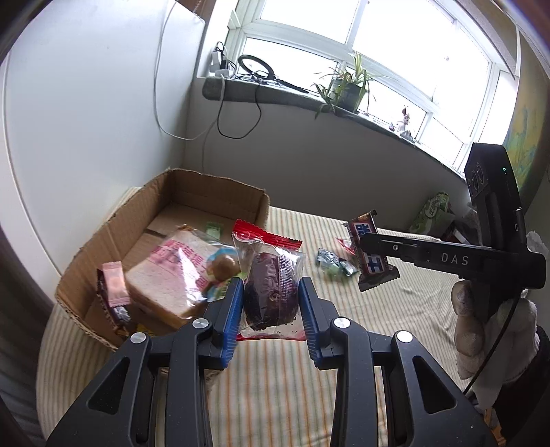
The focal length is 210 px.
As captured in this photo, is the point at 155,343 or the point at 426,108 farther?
the point at 426,108

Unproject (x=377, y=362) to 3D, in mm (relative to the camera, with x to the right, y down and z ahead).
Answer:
(41, 51, 61)

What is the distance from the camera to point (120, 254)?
0.213 meters

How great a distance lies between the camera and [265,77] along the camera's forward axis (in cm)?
103.5

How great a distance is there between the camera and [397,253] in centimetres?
15.2

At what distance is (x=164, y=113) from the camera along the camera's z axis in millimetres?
419

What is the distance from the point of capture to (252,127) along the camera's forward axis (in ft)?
2.085

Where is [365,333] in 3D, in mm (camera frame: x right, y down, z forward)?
(36, 40, 68)

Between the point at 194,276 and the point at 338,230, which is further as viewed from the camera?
the point at 338,230

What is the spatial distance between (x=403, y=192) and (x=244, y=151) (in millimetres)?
703

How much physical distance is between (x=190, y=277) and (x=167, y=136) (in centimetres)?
46.8

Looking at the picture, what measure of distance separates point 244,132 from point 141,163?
372 mm

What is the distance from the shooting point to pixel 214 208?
12.84 inches

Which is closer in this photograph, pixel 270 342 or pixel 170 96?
pixel 270 342

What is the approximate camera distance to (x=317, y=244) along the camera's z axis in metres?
0.344

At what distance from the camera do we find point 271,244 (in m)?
0.125

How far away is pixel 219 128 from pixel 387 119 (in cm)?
133.2

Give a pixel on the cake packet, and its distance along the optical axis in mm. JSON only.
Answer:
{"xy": [270, 292], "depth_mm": 109}
